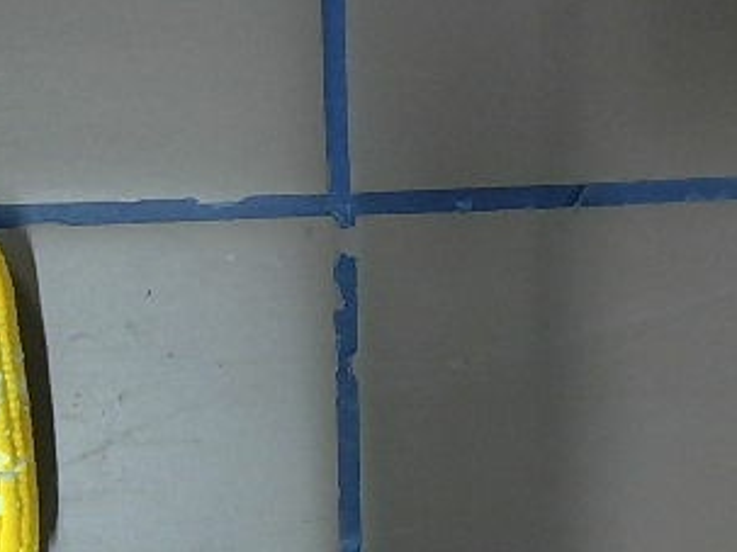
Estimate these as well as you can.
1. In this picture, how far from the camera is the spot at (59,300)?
About 48.5 centimeters.
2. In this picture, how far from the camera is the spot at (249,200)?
About 48.7 centimeters.
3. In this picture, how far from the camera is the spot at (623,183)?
About 50.0 centimeters.
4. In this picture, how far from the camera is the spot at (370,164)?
About 49.0 centimeters.
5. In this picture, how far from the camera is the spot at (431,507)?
About 51.1 centimeters.
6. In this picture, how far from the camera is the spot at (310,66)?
About 48.2 centimeters.
